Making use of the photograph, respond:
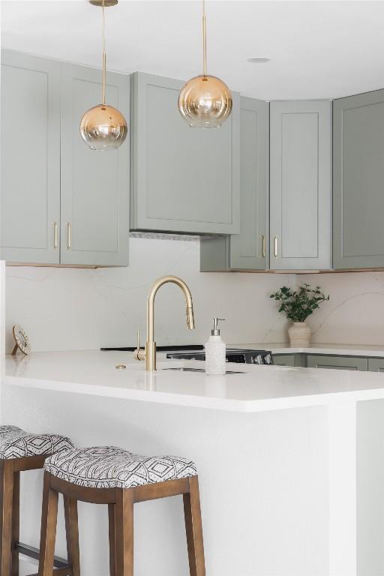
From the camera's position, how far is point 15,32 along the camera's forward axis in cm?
351

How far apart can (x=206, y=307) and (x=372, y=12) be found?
6.98ft

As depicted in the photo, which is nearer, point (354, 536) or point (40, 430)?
point (354, 536)

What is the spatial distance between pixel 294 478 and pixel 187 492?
0.33 metres

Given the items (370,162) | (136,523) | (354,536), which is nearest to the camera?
(354,536)

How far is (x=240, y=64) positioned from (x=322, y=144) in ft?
3.10

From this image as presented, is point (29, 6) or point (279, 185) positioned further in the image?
point (279, 185)

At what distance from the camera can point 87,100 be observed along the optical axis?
3959 mm

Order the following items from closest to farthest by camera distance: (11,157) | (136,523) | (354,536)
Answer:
(354,536) < (136,523) < (11,157)

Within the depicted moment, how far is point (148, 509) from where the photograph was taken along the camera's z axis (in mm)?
2691

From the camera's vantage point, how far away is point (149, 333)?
2.95 metres

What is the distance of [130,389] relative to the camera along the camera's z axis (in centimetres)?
232

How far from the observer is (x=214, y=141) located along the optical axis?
173 inches

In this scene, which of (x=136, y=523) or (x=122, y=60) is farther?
(x=122, y=60)

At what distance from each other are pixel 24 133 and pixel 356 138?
191cm

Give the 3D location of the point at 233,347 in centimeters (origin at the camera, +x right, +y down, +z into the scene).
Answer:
(24, 35, 470)

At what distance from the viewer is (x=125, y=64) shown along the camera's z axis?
13.0 feet

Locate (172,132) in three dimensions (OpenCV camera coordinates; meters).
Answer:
(-0.10, -0.82, 4.22)

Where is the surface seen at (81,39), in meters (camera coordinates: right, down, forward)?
(-0.49, -1.11, 3.59)

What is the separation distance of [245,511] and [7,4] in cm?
215

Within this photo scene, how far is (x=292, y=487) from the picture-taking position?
88.4 inches

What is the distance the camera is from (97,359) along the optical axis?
3.60 meters

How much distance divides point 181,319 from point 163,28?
1862mm
